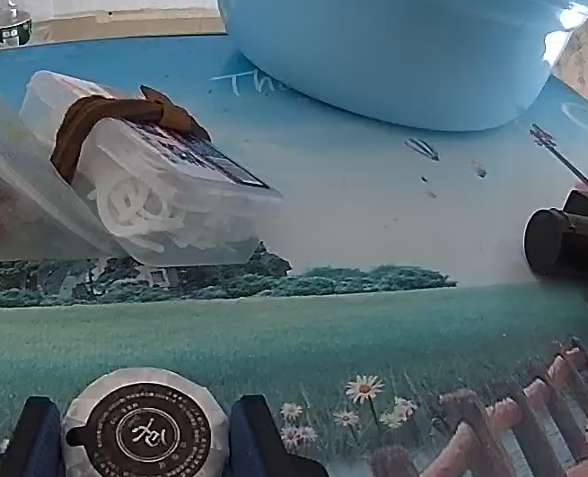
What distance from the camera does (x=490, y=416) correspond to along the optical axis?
14.7 cm

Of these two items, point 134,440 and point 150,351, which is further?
point 150,351

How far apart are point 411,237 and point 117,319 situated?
4.39 inches

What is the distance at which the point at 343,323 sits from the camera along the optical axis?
164 millimetres

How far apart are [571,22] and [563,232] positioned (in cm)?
11.3

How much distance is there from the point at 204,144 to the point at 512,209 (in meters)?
0.143

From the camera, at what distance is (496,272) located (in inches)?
7.82

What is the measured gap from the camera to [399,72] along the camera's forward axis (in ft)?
0.777

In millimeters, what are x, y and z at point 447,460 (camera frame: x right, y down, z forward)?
(43, 56, 134)

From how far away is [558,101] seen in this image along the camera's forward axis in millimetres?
373

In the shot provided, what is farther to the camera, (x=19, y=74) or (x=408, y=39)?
(x=19, y=74)

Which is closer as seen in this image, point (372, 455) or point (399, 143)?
point (372, 455)

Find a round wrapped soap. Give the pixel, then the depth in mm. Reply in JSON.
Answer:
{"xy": [144, 455], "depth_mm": 111}

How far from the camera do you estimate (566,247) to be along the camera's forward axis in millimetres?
187

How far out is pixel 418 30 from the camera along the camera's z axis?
0.217 metres

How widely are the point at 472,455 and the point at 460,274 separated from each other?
0.072 metres

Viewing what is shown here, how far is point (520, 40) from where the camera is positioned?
225 millimetres

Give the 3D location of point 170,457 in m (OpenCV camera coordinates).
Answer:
(-0.026, 0.048, 0.112)
